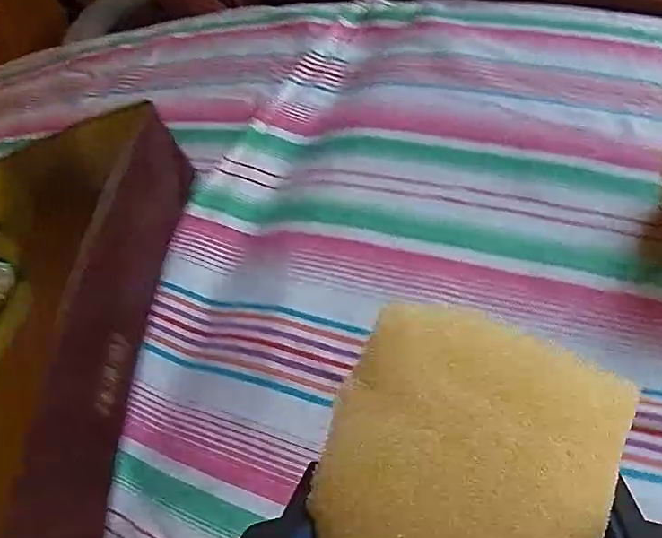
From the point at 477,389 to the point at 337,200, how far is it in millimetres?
165

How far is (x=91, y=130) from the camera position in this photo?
0.285 meters

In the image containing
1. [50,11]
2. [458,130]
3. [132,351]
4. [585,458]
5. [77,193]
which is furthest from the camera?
[50,11]

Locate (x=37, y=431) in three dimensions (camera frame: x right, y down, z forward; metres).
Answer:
(-0.104, 0.051, 0.165)

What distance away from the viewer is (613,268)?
0.190m

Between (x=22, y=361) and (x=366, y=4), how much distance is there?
32.1 cm

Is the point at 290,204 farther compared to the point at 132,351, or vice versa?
the point at 290,204

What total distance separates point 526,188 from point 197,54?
0.289 m

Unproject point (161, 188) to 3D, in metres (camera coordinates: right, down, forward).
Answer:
(-0.084, -0.040, 0.260)

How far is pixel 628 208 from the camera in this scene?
0.203m

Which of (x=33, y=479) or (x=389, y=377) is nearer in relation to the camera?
(x=389, y=377)

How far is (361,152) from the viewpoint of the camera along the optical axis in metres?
0.264

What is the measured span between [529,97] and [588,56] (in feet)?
0.174

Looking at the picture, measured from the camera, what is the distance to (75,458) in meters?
0.182

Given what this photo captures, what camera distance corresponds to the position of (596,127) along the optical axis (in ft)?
0.770

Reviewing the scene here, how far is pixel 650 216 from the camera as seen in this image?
19.8 cm

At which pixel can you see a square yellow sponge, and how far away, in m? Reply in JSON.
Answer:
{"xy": [472, 491], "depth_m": 0.085}

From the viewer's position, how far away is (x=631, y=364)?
0.166 meters
